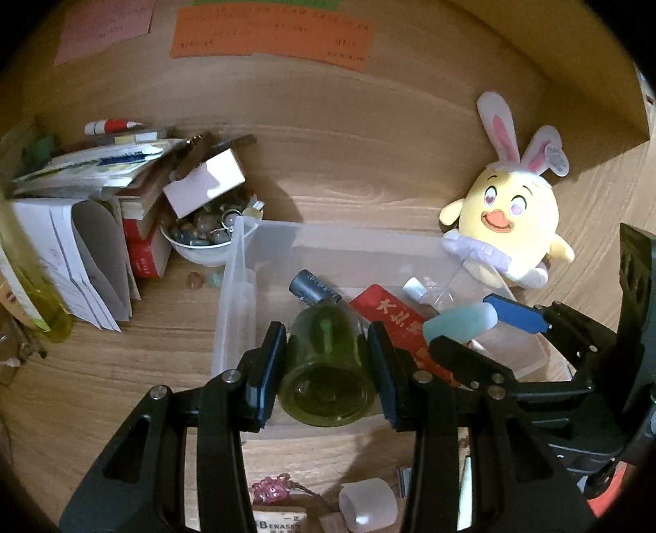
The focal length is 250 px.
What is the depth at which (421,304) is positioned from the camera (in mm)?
254

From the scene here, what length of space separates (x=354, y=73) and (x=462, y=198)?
0.868 ft

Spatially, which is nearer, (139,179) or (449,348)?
(449,348)

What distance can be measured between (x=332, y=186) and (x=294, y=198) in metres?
0.049

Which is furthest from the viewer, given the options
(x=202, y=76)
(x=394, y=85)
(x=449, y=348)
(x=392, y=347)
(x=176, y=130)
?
(x=394, y=85)

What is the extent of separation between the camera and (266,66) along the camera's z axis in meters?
0.188

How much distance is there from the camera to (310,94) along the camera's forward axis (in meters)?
0.221

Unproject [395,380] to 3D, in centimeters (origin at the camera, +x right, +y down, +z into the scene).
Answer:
(2.2, 3.8, 7.5)

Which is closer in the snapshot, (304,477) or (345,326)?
(345,326)

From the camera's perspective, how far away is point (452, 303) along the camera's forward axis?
0.283 metres

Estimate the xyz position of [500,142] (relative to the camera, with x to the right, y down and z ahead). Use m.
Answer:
(0.245, -0.174, 0.263)

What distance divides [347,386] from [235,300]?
0.100 m

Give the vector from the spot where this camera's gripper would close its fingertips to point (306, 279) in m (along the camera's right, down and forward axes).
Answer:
(-0.018, -0.023, 0.093)

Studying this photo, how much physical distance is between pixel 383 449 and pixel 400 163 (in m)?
0.319

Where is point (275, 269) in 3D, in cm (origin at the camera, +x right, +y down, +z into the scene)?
(-4.9, 0.4, 23.4)

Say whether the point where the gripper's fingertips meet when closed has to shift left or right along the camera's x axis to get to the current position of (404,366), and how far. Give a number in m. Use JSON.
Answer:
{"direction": "right", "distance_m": 0.028}

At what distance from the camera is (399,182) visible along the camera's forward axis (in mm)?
323

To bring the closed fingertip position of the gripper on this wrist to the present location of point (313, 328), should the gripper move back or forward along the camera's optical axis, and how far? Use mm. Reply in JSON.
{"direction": "back", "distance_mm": 25}

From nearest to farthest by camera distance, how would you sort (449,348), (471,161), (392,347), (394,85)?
(392,347)
(449,348)
(394,85)
(471,161)

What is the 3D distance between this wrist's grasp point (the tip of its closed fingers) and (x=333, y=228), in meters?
0.105

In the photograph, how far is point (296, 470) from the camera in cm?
13.1

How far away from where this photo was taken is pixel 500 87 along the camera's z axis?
228 mm

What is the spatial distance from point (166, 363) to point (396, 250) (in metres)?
0.235

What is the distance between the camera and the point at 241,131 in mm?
232

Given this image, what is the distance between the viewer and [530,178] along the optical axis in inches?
9.24

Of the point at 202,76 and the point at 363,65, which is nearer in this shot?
the point at 202,76

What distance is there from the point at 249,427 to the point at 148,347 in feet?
0.557
